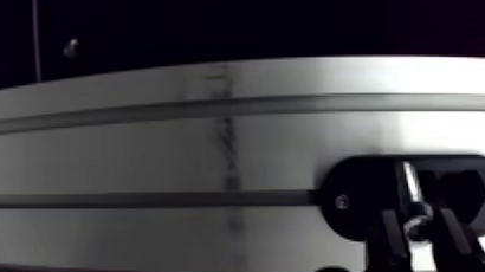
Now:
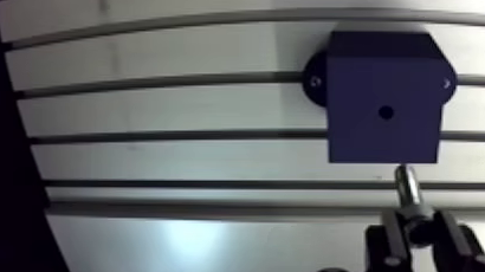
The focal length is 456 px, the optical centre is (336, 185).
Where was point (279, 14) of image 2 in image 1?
out of view
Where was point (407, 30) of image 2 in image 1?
out of view
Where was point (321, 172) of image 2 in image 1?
out of view
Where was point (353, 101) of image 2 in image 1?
out of view
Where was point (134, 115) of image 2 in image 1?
out of view
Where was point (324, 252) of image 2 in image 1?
out of view
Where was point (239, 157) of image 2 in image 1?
out of view
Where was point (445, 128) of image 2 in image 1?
out of view
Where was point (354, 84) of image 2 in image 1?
out of view
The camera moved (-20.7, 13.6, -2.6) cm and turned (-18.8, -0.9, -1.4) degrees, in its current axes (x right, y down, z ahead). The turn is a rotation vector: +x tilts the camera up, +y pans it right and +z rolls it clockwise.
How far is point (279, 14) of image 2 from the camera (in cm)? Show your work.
In image 1: out of view, so can't triangulate
Depth by eye ≈ 32.6 cm
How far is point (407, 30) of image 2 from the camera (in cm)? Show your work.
In image 1: out of view, so can't triangulate
Depth by eye ≈ 32.3 cm
